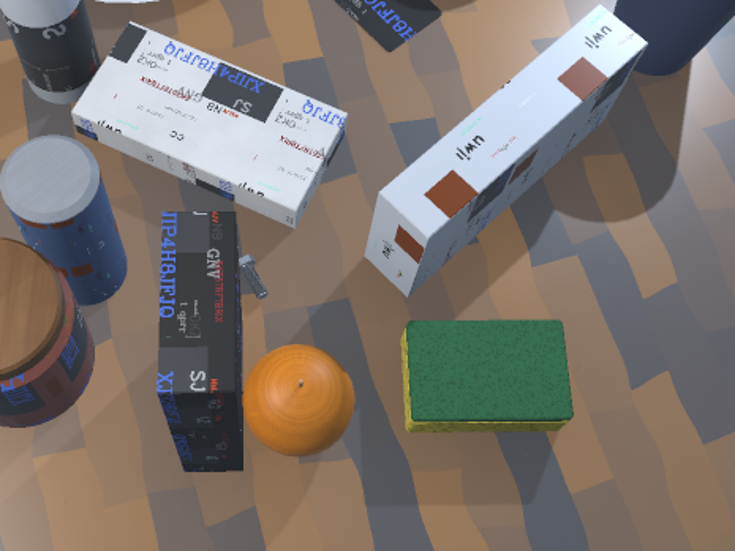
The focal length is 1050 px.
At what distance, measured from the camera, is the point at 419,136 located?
2.402ft

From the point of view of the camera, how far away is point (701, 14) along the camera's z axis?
0.683 metres

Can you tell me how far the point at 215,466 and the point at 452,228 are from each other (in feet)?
0.653

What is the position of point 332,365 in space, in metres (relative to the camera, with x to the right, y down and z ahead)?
(-0.020, 0.052, 0.609)

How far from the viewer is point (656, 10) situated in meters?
0.695

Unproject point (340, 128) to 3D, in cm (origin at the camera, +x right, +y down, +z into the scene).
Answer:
(-1.8, -9.8, 69.9)

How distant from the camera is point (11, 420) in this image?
0.608 meters

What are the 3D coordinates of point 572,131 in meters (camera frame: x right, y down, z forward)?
(0.133, -0.093, 0.691)

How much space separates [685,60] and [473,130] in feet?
0.697

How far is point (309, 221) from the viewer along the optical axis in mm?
700

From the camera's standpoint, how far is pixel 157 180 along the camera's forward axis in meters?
0.701

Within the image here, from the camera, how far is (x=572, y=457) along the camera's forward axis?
657 mm

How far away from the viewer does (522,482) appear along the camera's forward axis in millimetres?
648

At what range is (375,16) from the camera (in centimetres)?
76.6
